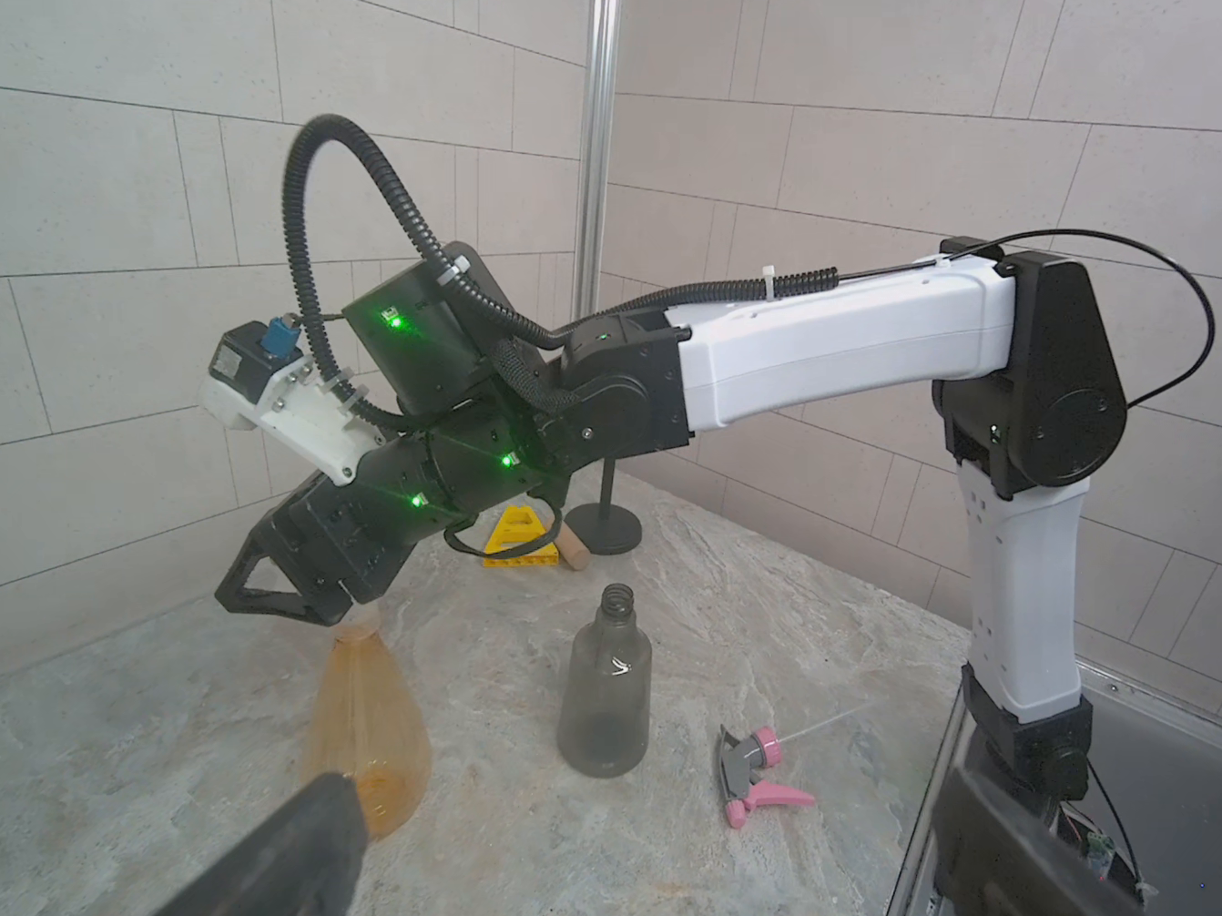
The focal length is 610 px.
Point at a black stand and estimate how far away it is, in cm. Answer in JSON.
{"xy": [601, 522], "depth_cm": 84.8}
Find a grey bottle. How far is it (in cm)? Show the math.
Location: (601, 730)
Edge pixels: (568, 676), (649, 684)
Apparent size = √((649 − 568)² + (684 − 676)²) = 81 px
Physical size ≈ 6.8 cm
Depth = focal length × physical size / apparent size = 610 × 6.8 / 81 = 51.2 cm
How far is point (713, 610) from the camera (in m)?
0.722
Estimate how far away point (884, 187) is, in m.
0.738
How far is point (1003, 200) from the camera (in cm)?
67.0
